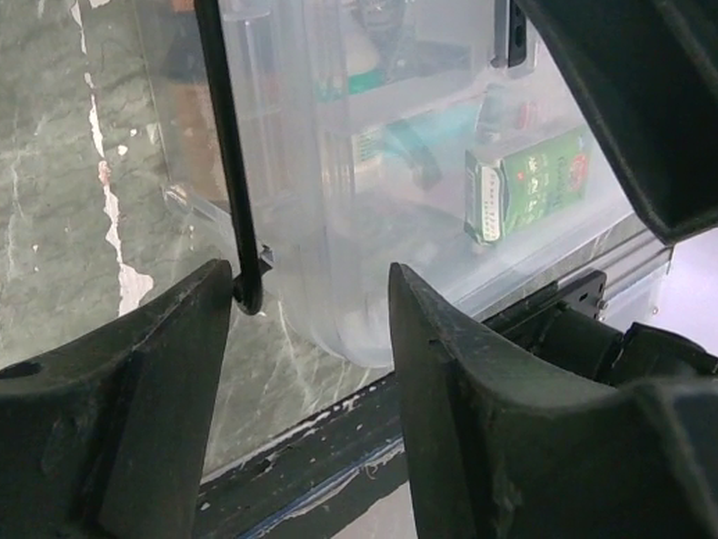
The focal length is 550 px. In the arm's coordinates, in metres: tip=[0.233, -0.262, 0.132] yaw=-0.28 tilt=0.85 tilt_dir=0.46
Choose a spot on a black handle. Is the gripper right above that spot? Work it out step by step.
Black handle: at (246, 285)
Spot straight below the gripper: (335, 277)
Offset right in the image ≈ -0.025 m
Offset up in the image ≈ 0.004 m
Image right, in the arm's axes = (cos(yaw), sin(yaw)) = (cos(-0.28), sin(-0.28)) = (0.961, -0.276)
Image up, in the arm's axes = (-sin(yaw), cos(yaw)) = (0.276, 0.961)
Move = offset right * image right + offset up * image up = -0.025 * (0.961, -0.276) + 0.004 * (0.276, 0.961) = (-0.023, 0.011) m
Target = tip + move = (0.233, -0.262) + (-0.023, 0.011) = (0.210, -0.251) m
Distance to move = sqrt((-0.023)^2 + 0.011^2) = 0.025 m
Lined up (within 0.02 m)? 0.025 >= 0.02, so no
